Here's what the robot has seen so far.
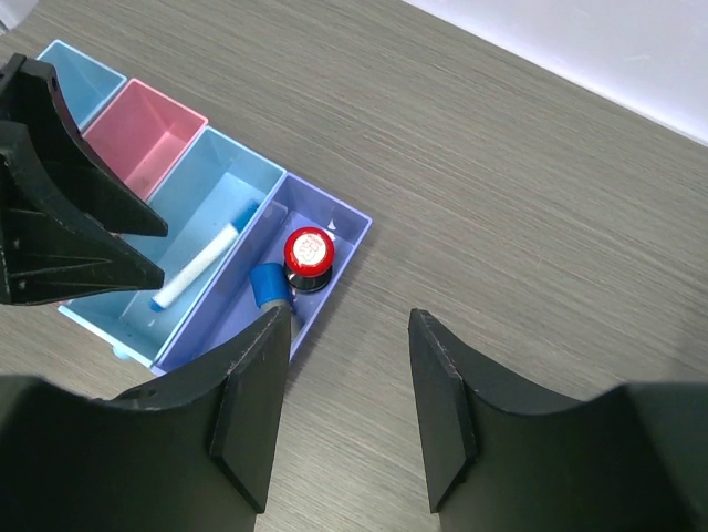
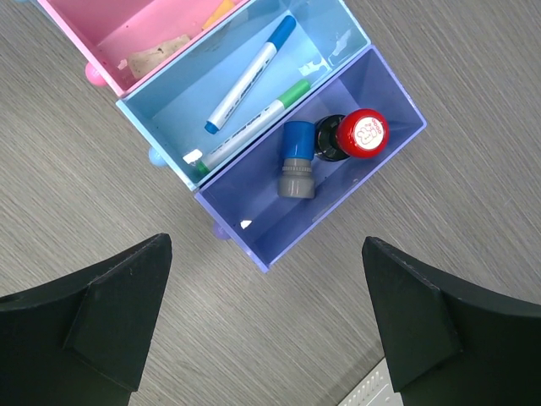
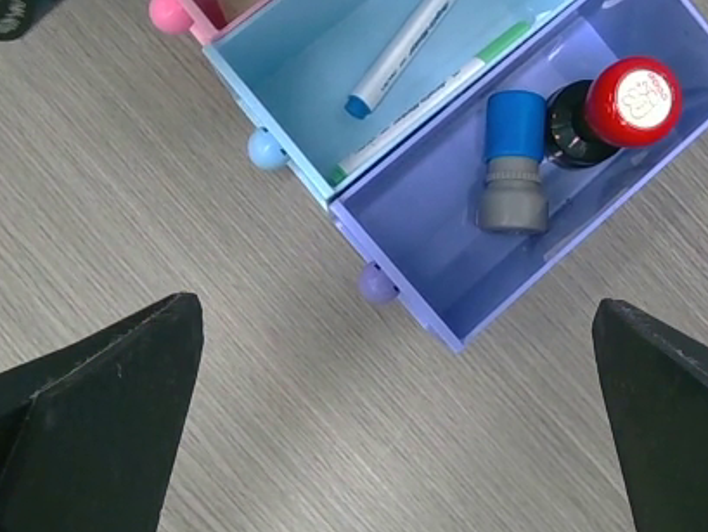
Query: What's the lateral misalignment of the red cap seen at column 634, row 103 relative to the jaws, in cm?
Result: Right: 9 centimeters
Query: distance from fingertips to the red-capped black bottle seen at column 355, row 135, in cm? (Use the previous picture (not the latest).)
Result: ~12 centimeters
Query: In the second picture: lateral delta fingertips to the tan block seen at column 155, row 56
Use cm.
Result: Left: 9 centimeters
